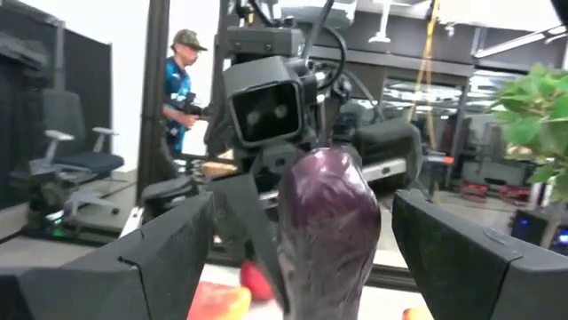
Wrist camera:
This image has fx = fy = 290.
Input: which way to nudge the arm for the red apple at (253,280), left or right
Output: Left.
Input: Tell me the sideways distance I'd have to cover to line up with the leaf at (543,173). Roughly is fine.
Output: Right 32 centimeters.
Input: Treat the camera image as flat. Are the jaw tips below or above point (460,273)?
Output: Above.
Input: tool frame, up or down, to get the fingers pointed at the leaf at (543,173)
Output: Down.
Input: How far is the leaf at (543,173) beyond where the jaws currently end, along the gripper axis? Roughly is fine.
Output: About 24 centimeters.
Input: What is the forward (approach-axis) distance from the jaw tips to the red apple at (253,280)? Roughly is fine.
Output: About 30 centimeters.
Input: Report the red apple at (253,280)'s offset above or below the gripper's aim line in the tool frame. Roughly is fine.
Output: Down 32 centimeters.
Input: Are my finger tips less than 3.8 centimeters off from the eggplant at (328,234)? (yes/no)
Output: Yes.
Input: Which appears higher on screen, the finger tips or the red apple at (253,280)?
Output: The finger tips.
